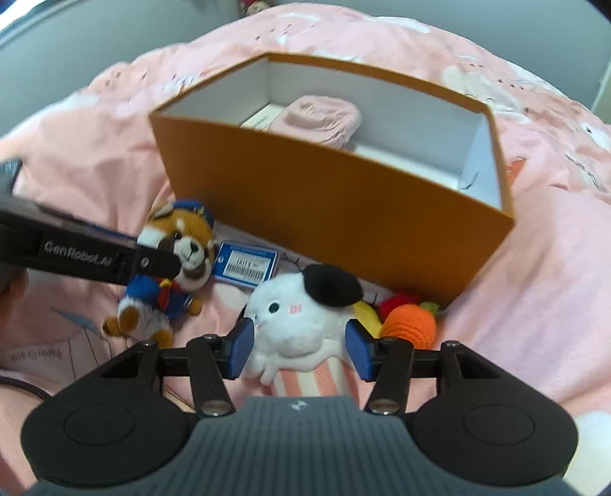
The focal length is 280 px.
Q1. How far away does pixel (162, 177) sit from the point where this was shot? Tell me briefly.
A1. The distance from the camera to pixel (162, 177) is 0.296 metres.

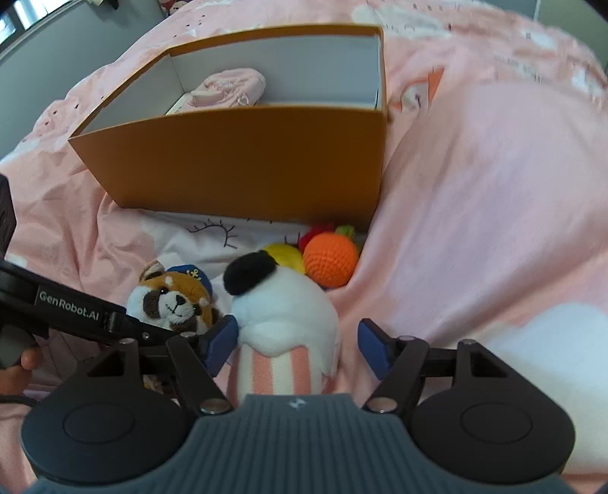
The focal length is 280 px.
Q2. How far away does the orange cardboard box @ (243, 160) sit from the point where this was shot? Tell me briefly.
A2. The distance from the camera to the orange cardboard box @ (243, 160) is 0.200 metres.

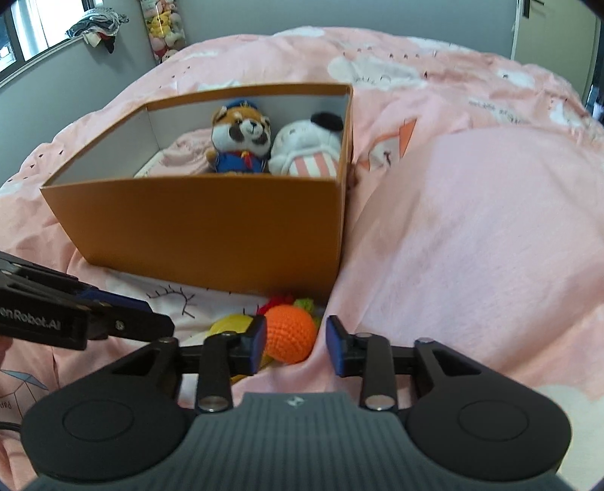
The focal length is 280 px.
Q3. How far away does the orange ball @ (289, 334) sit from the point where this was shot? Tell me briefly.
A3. The distance from the camera to the orange ball @ (289, 334) is 0.186 metres.

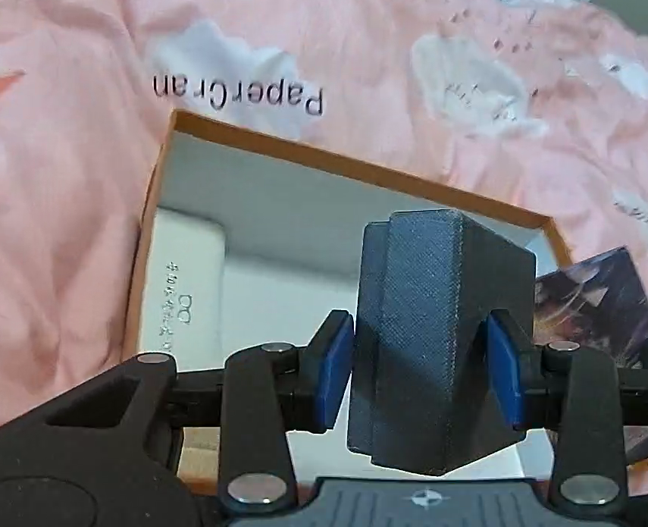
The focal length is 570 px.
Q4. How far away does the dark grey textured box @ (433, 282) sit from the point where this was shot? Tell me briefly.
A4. The distance from the camera to the dark grey textured box @ (433, 282) is 0.135 metres.

